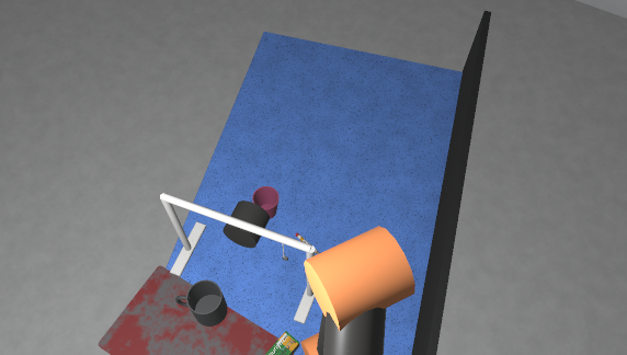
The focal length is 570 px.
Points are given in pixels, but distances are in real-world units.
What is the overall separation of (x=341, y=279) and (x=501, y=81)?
2.17m

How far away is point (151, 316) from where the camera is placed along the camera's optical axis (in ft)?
4.76

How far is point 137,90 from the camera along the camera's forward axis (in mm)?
2584

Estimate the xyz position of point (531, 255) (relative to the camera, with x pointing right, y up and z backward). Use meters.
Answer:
(0.846, -0.305, -2.198)

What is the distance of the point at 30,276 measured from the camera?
84.05 inches

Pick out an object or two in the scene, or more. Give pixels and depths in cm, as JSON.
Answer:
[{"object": "mug", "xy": [205, 301], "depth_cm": 146.7}]

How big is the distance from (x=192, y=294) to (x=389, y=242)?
0.81 meters

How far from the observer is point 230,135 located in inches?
68.25

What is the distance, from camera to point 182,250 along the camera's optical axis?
60.22 inches

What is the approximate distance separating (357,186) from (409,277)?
3.055 ft

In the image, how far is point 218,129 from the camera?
8.135ft

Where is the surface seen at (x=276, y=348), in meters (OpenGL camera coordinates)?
(-0.090, -0.421, -1.375)

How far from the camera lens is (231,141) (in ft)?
5.65

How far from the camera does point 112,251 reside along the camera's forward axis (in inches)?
86.21
